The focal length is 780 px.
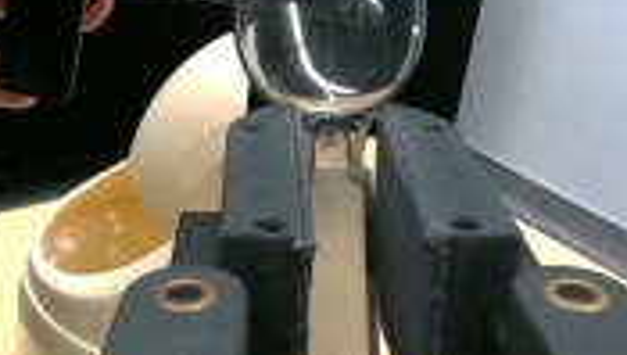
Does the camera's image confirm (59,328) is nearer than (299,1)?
No

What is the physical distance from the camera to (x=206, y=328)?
6.5 centimetres

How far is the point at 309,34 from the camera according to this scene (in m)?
0.101

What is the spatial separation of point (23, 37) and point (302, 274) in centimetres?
14.5

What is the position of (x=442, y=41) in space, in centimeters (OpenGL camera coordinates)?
(27.1, 28.9, -164.8)

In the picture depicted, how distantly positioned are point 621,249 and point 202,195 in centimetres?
165.2

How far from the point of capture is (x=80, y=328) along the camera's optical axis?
10.18 inches

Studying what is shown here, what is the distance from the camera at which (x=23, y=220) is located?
1.908ft

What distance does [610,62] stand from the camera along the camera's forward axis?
165.9 cm

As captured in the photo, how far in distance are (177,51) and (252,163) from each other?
1.612 m

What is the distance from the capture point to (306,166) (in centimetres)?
9.2

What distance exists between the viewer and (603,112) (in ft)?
5.584

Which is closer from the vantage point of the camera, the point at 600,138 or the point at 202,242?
the point at 202,242

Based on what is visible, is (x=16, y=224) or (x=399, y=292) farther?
(x=16, y=224)

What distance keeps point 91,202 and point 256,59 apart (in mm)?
244

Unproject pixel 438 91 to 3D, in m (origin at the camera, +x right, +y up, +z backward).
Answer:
(0.268, 0.187, -1.691)

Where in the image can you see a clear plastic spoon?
[334, 23]

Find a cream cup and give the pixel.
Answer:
(123, 206)

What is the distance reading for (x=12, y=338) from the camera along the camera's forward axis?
46.2cm
